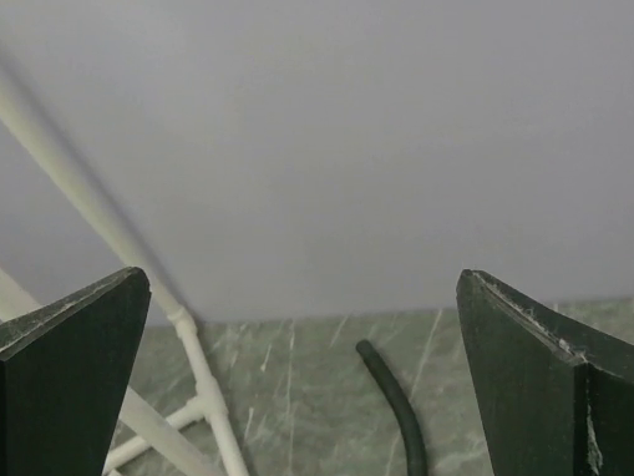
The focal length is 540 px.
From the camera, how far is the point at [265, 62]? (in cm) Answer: Depth: 59 centimetres.
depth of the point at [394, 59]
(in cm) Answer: That's 56 centimetres.
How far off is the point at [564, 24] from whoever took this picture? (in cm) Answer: Depth: 50 centimetres.
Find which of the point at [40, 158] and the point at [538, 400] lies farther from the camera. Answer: The point at [40, 158].
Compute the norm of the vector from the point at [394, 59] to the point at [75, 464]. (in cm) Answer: The distance is about 53 centimetres.
